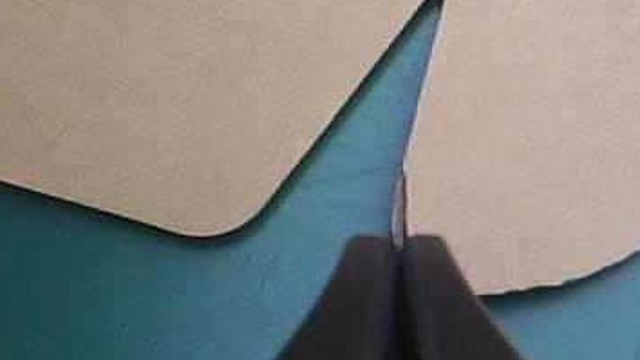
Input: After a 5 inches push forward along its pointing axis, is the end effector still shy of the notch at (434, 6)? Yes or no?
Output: Yes.
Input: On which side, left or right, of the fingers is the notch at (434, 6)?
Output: Right.
